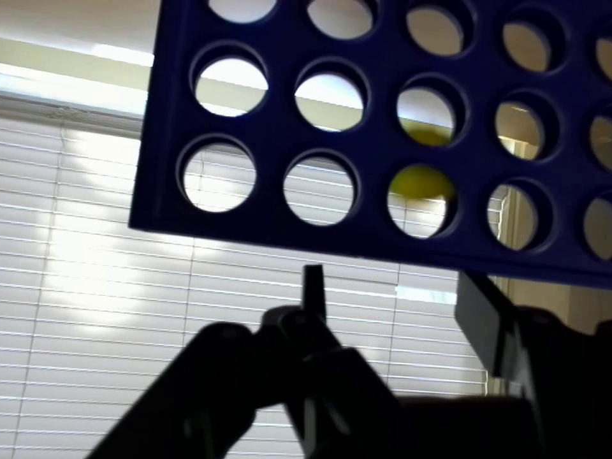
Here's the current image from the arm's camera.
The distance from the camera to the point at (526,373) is 10 centimeters.
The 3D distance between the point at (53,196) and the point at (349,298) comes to 47 centimeters.
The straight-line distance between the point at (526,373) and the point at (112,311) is 67 centimeters.
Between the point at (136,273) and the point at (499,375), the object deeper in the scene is the point at (136,273).
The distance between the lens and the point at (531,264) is 16 centimeters.
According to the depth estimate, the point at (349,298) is 75 centimeters from the camera.
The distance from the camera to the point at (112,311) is 67 centimeters.
